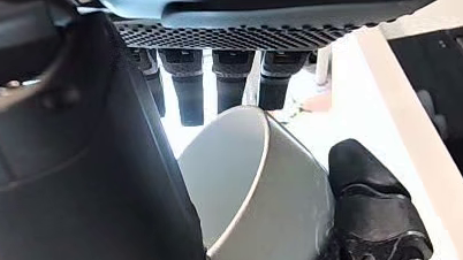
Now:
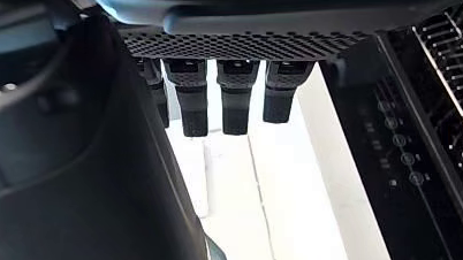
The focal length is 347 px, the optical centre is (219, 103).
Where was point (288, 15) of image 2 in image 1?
on the gripper
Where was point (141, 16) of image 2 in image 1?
on the gripper
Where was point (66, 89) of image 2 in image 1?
on the gripper
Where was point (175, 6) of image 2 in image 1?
on the gripper
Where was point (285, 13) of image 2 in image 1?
on the gripper
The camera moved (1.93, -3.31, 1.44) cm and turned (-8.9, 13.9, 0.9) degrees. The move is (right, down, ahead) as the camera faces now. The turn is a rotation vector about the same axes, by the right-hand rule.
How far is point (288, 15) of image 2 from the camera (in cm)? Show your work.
In image 1: it moves with the camera, so can't triangulate
Depth by eye: about 6.2 cm
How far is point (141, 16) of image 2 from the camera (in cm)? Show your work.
In image 1: it moves with the camera, so can't triangulate
Depth by eye: about 6.2 cm
